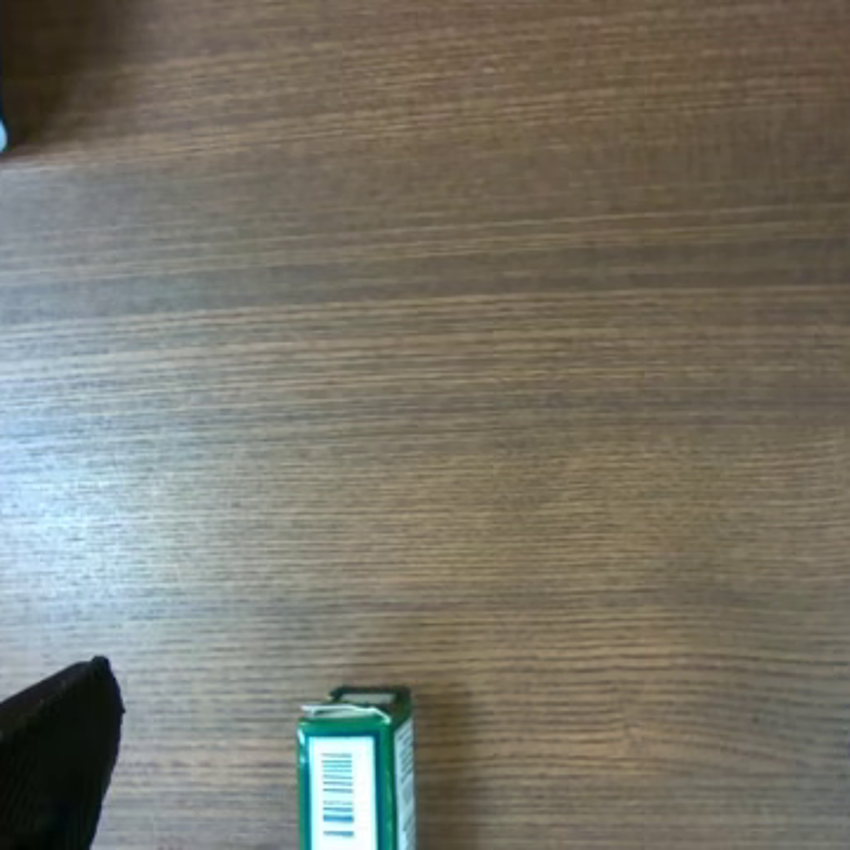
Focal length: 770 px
Left or right: which way must the jaws travel to line up with the green box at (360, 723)? Left
How much more must the gripper move forward for its fingers to be level with the green box in m? 0.079 m
From the wrist camera's point of view, how high or low is the green box relative to the gripper's aim in m? 0.086 m down
